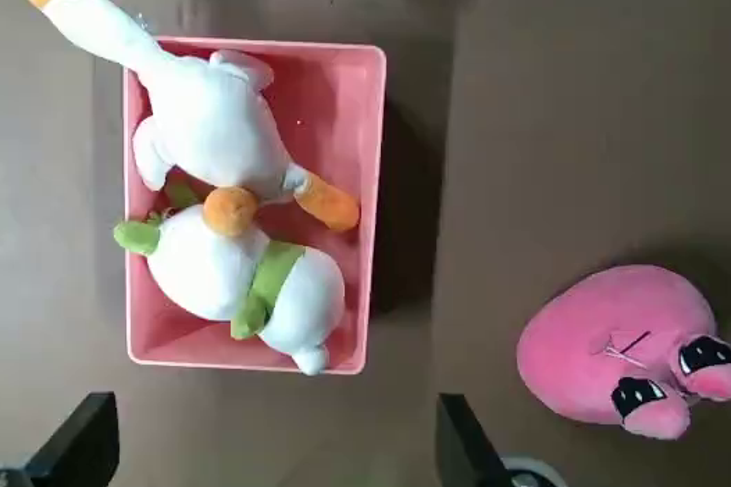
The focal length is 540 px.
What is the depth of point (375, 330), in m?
0.637
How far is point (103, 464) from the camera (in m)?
0.130
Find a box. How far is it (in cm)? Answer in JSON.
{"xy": [325, 96], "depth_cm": 59.0}
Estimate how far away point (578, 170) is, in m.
0.599
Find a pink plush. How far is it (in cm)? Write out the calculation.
Pixel: (616, 352)
Edges: (554, 410), (706, 304)
Apparent span = √((706 − 554)² + (410 − 304)²) = 185 px
True span ≈ 17.8 cm
Depth = focal length × true span / apparent span = 540 × 17.8 / 185 = 52.0 cm
